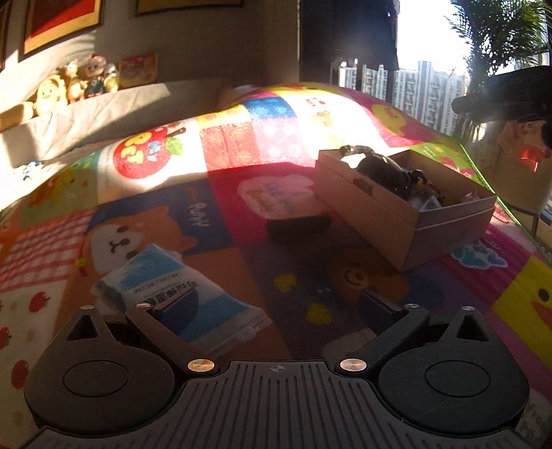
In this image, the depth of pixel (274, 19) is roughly 40 inches.
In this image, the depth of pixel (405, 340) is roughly 3 inches.
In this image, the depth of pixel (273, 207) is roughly 14 inches.
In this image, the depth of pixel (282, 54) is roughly 43 inches.
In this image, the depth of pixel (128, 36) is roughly 42 inches.
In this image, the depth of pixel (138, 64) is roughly 46 inches.
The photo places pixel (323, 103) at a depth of 21 inches.
